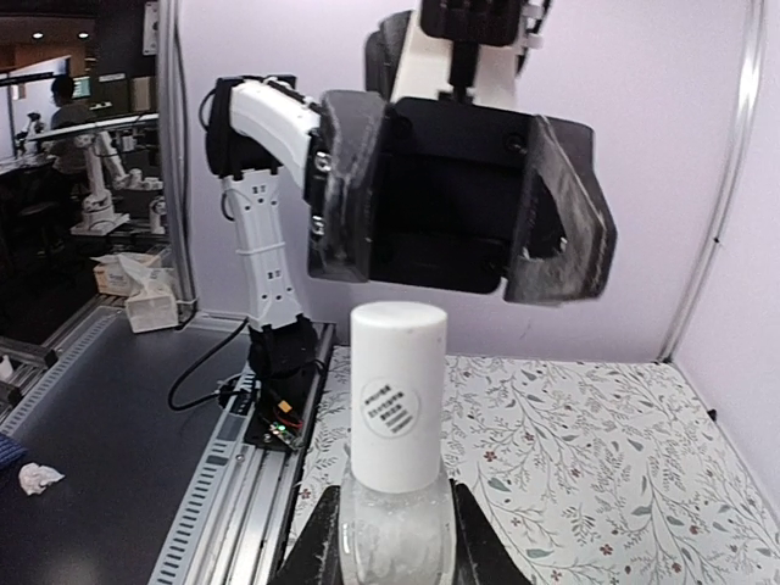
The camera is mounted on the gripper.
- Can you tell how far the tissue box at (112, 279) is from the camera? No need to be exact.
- ~79 centimetres
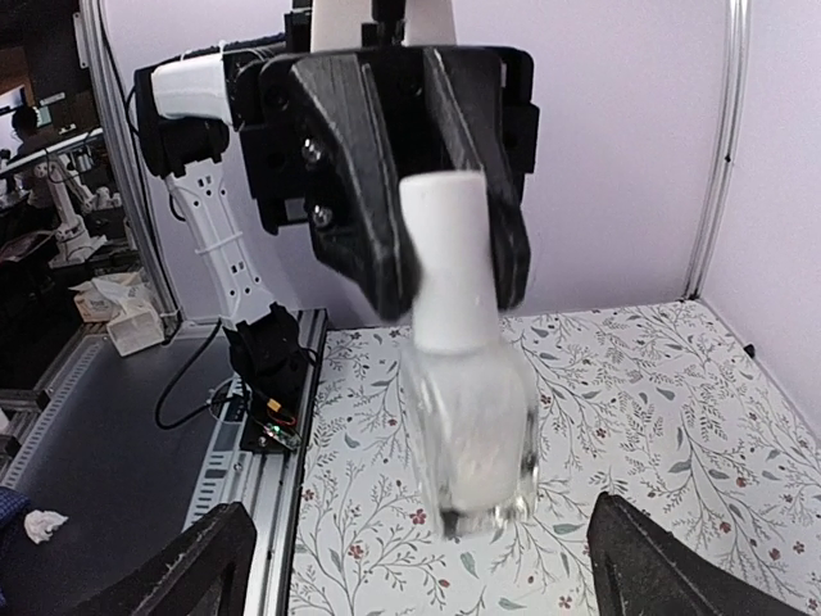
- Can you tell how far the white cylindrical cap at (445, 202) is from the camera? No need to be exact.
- ~7 centimetres
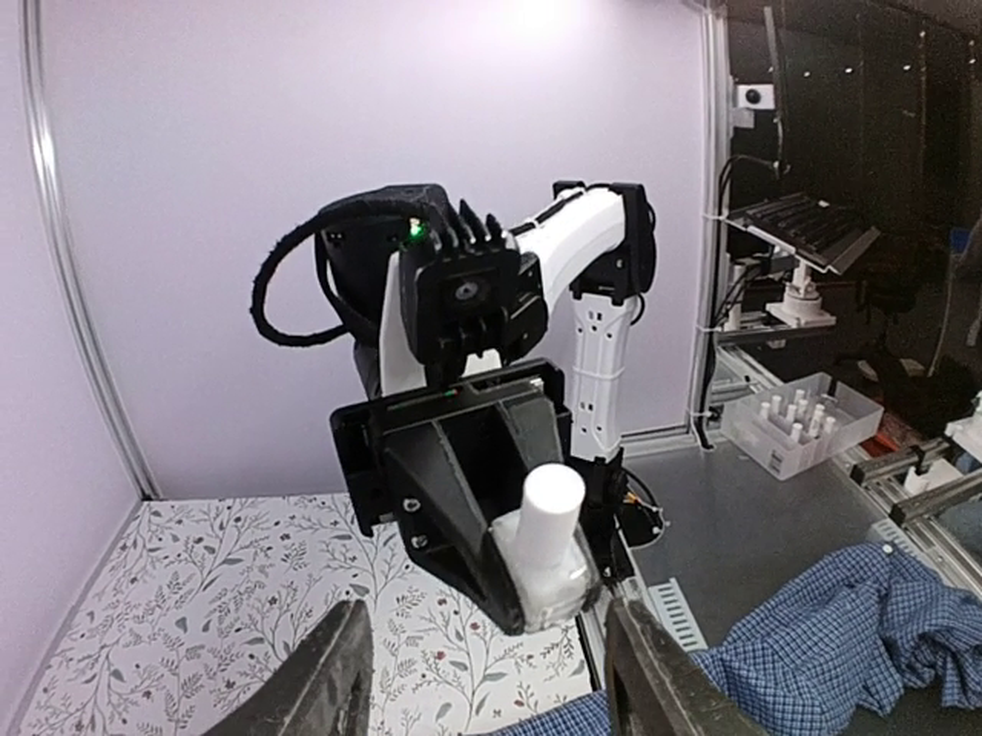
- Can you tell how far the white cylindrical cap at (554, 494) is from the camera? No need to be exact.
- ~13 centimetres
